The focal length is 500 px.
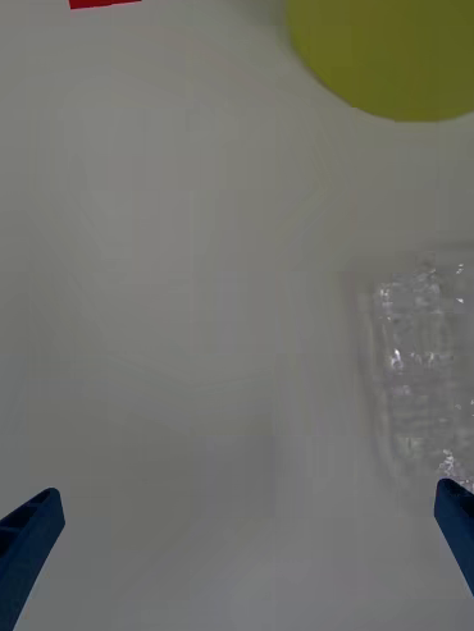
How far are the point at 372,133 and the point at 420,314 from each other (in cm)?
12.0

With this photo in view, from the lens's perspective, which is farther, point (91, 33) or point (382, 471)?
point (91, 33)

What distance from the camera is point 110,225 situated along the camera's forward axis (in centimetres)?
29.2

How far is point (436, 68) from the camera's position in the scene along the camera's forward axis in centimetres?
28.0

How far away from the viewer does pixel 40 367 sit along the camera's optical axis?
26.5 centimetres

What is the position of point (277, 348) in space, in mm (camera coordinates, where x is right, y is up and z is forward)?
(22, -18, 274)

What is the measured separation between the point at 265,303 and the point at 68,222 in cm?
12.1

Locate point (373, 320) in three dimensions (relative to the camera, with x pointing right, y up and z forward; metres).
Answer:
(0.077, -0.003, 0.281)

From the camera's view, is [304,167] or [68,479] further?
[304,167]

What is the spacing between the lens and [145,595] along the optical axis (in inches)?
9.17

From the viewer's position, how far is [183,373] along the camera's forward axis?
10.53 inches

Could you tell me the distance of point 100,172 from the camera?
0.302m

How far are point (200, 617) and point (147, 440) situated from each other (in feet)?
0.292

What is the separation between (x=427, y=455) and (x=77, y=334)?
0.197 metres

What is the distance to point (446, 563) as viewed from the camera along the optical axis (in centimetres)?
24.2

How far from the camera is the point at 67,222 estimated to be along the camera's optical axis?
292 millimetres

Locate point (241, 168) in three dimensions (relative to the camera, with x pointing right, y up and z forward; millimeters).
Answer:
(3, 87, 308)

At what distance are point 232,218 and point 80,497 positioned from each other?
173mm

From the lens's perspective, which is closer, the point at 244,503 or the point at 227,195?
the point at 244,503

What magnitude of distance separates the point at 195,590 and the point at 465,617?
0.443 ft

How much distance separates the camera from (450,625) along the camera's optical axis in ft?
0.764
